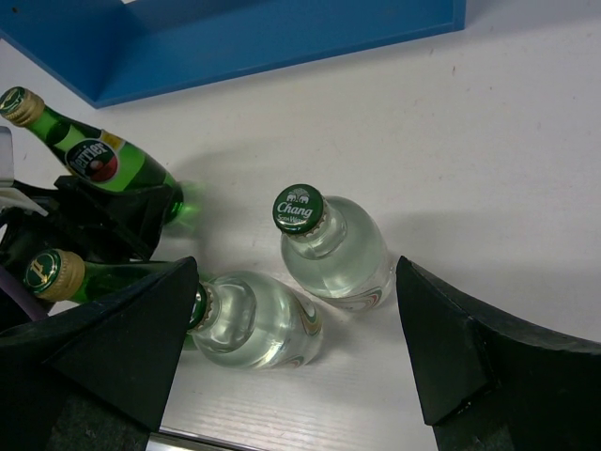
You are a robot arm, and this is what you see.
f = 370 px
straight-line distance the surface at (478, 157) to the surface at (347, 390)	0.24 meters
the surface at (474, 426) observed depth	0.08 meters
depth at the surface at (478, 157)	0.34 meters
